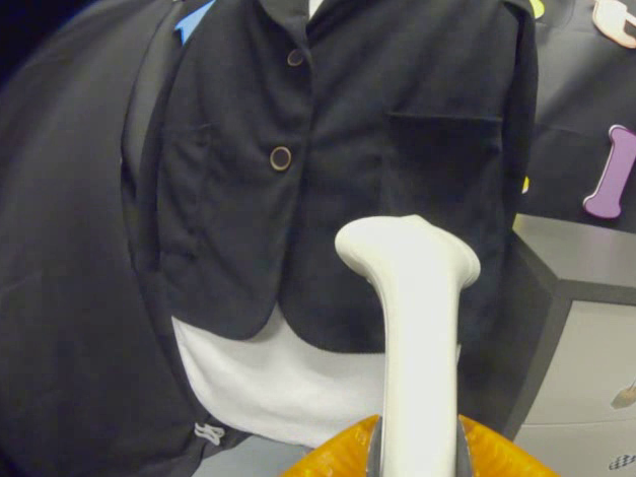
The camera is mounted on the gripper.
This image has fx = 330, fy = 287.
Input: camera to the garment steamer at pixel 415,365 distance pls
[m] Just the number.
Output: 0.119
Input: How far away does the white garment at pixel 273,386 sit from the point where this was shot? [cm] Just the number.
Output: 32.0
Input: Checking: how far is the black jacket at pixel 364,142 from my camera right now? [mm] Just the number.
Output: 277
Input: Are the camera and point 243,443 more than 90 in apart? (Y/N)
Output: N
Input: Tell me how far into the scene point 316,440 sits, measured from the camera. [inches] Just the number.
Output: 12.7
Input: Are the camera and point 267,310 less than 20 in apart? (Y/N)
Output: Y
